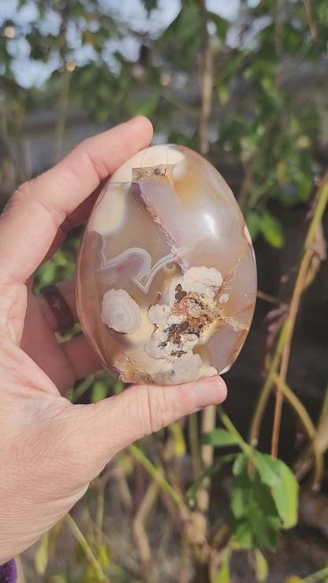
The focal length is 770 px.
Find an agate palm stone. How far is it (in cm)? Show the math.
Location: (166, 270)
Opposite edges: (164, 384), (166, 145)
Apparent size = sqrt((166 - 164)^2 + (384 - 145)^2) = 239 px
Physical size: about 8.9 cm
Distance from the camera = focal length * physical size / apparent size = 770 * 8.9 / 239 = 28.7 cm
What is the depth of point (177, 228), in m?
0.282
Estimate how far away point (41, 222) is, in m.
0.309
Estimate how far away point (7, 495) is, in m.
0.282
